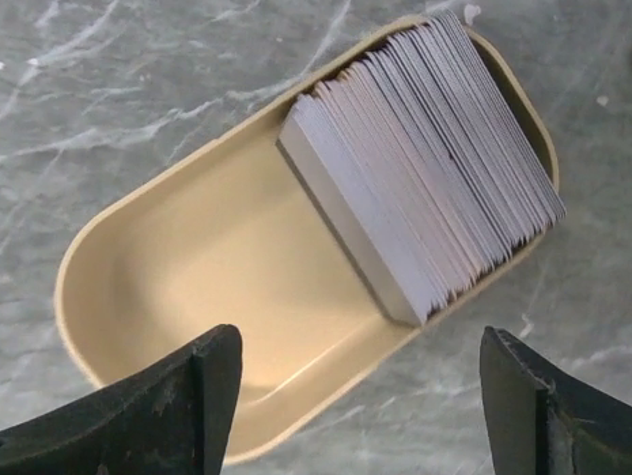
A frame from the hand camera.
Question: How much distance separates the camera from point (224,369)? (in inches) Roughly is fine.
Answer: 5

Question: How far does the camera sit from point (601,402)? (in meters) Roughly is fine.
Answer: 0.09

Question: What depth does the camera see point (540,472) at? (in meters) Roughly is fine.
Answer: 0.09

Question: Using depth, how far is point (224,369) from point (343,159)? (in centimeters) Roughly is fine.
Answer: 9

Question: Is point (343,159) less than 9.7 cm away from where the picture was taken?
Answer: No

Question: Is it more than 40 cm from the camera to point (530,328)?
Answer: No

